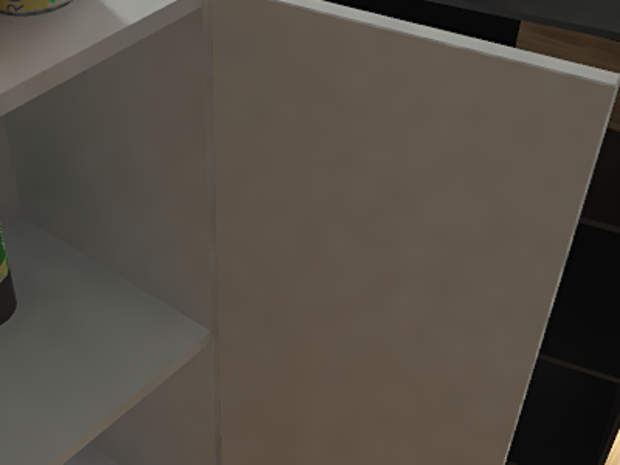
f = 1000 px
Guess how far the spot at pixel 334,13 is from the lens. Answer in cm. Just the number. 59.1
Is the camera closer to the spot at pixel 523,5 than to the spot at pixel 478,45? No
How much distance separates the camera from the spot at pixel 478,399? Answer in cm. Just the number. 71.2
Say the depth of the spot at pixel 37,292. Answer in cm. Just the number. 82.1
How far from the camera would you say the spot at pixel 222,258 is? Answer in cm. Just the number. 74.8
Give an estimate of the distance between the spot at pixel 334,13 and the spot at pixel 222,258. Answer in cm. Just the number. 22.7
